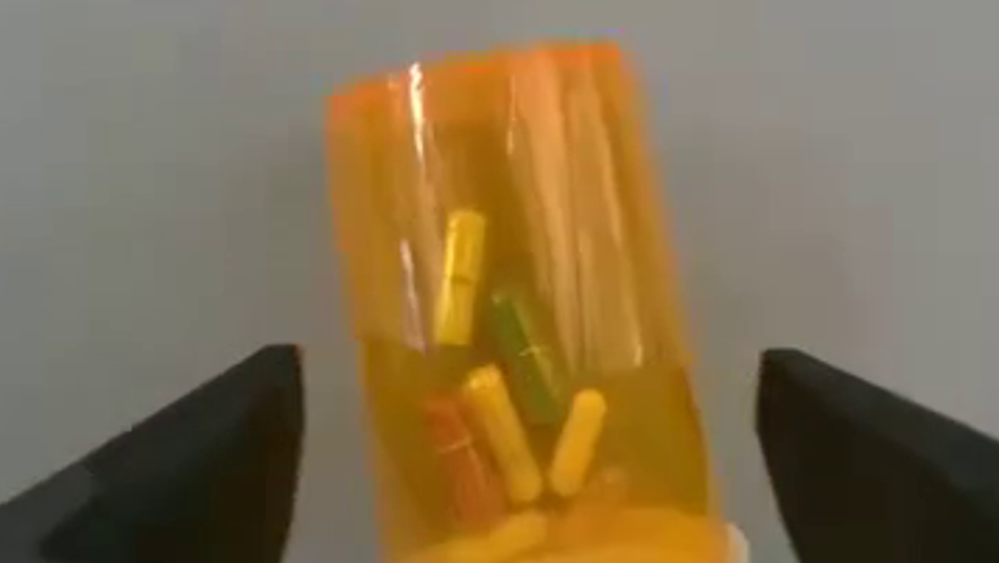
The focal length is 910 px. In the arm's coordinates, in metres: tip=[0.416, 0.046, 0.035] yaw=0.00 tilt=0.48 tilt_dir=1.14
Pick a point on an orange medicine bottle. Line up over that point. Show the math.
Orange medicine bottle: at (527, 387)
Spot straight below the gripper: (536, 384)
Offset right in the image ≈ -0.005 m
Offset up in the image ≈ 0.001 m
Image right, in the arm's axes = (cos(yaw), sin(yaw)) = (cos(0.00), sin(0.00)) = (1.000, 0.000)
Image up, in the arm's axes = (-sin(yaw), cos(yaw)) = (0.000, 1.000)
Move = offset right × image right + offset up × image up = -0.005 × (1.000, 0.000) + 0.001 × (0.000, 1.000) = (-0.005, 0.001) m
Goal = tip + move = (0.416, 0.046) + (-0.005, 0.001) = (0.411, 0.047) m
Length of the move = √((-0.005)² + 0.001²) = 0.005 m
Already lined up (within 0.02 m)? 0.005 < 0.02, so yes
